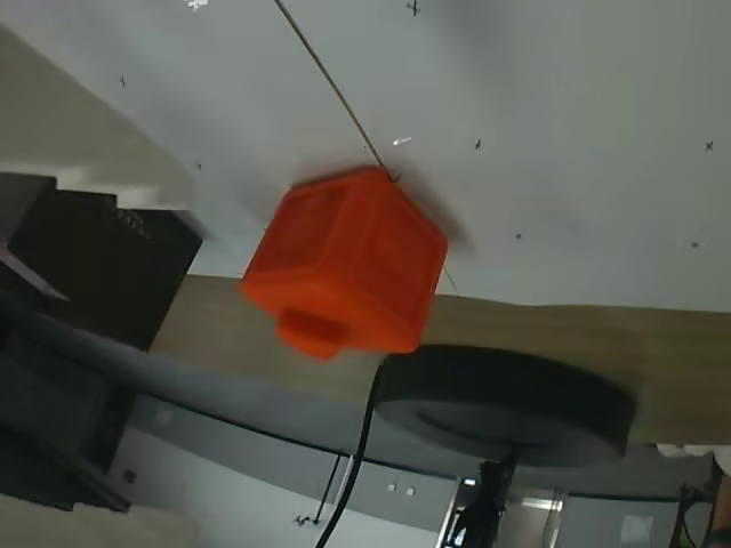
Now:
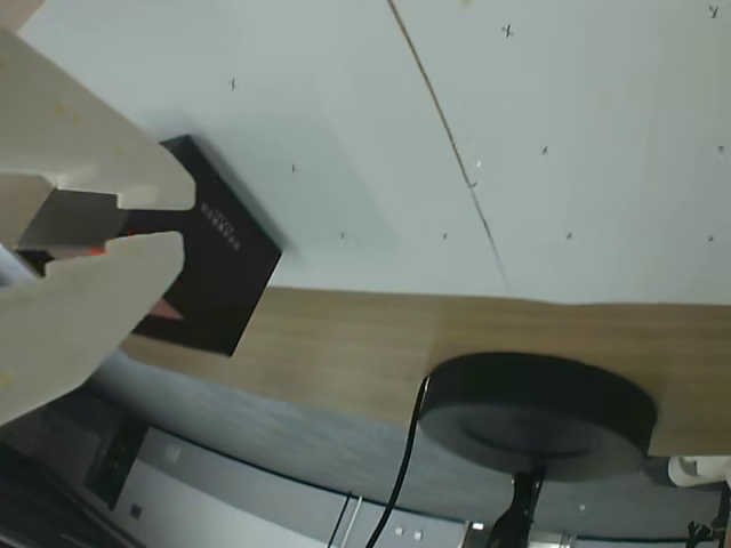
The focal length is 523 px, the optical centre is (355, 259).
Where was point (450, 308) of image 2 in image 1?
hidden
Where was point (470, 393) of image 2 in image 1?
[424, 389]
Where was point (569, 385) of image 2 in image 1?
[533, 384]
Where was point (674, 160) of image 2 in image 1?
[651, 151]
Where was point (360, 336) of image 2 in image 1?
hidden
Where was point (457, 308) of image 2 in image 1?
hidden
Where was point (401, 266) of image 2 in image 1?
hidden
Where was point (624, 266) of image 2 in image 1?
[590, 267]
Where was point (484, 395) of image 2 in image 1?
[440, 393]
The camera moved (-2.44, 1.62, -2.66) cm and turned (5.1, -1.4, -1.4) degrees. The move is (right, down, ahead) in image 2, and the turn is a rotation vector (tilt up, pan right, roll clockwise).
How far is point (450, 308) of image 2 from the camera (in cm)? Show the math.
Match in image 1: hidden, so can't triangulate
Depth ≈ 26.6 cm
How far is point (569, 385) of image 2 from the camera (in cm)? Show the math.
Match in image 1: (533, 384)
Lens distortion: too large to triangulate
Depth ≈ 25.8 cm
